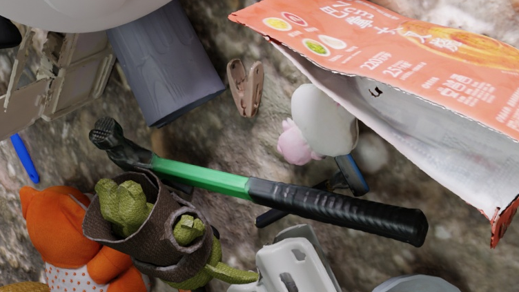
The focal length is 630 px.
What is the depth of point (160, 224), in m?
0.58
